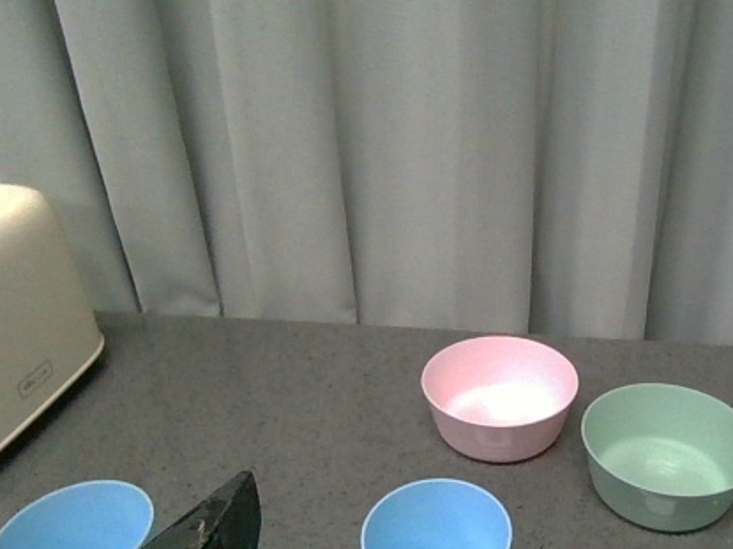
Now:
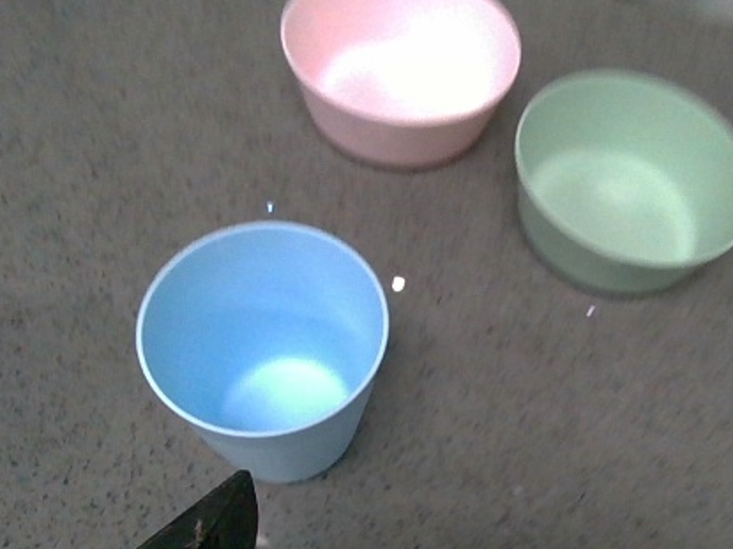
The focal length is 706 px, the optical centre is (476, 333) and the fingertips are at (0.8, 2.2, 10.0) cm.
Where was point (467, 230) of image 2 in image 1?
[556, 499]
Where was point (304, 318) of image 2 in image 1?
out of view
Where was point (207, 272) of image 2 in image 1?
[394, 513]
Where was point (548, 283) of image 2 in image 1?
[621, 529]
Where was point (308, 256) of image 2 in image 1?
[455, 498]
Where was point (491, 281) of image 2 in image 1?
[579, 531]
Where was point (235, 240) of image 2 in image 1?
[410, 491]
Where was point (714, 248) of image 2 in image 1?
out of view
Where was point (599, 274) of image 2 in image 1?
[659, 520]
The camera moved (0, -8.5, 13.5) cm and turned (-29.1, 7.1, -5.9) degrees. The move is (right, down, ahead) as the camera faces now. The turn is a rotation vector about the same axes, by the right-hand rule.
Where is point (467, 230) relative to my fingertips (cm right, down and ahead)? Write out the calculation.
Match in image 1: (556, 499)
Lens distortion: small
Corrected for the turn = (556, 499) rotated by (29.1, -7.1, 5.9) degrees = (468, 135)
Shift in y = 135 - 230 = -95 px
Pixels from centre = 135 - 333 = -198 px
Depth = (focal length × move down - pixels from centre × move ahead) / shift = (706 × (-8.5) - (-198) × 13.5) / (-95) = (-6001 - (-2673)) / (-95) = -3328 / (-95) = 35.0 cm
Right of the camera = (x - centre x) × depth / focal length = (467 - 476) × 35.0 / 706 = -0.4 cm
Down from the camera = (y - centre y) × depth / focal length = (230 - 333) × 35.0 / 706 = -5.1 cm
Offset = (right, down, depth) - fingertips = (-0.4, -5.1, 35.0) - (0.8, 2.2, 10.0) = (-1.2, -7.3, 25.0) cm
Would the fingertips close on that exact spot? no
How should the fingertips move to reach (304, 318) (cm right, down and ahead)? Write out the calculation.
Match in image 1: out of view, so can't triangulate
Depth by eye ≈ 27.9 cm
Right of the camera = (x - centre x) × depth / focal length = (304 - 476) × 27.9 / 706 = -6.8 cm
Down from the camera = (y - centre y) × depth / focal length = (318 - 333) × 27.9 / 706 = -0.6 cm
Offset = (right, down, depth) - fingertips = (-6.8, -0.6, 27.9) - (0.8, 2.2, 10.0) = (-7.6, -2.8, 17.9) cm
Would the fingertips close on that exact spot? no
